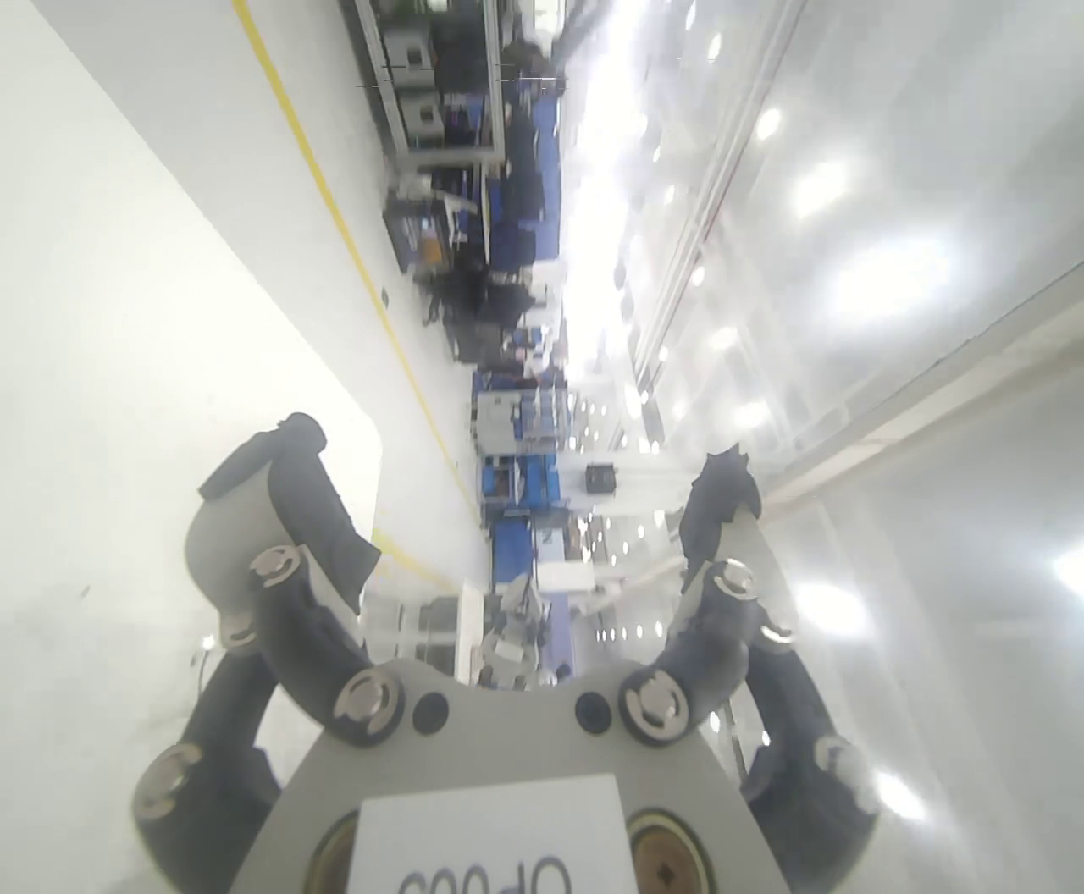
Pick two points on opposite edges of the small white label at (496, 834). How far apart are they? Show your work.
True size: about 3.3 cm
Edge pixels: (356, 834), (626, 834)
Size in pixels = 626 - 356 = 270 px
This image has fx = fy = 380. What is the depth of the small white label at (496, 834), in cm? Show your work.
Depth = focal length * true size / size in pixels = 380 * 3.3 / 270 = 4.6 cm
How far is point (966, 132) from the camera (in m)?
2.700
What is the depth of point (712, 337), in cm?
567.1
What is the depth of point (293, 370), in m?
0.564
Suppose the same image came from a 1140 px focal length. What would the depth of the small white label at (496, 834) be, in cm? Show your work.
Depth = focal length * true size / size in pixels = 1140 * 3.3 / 270 = 13.9 cm
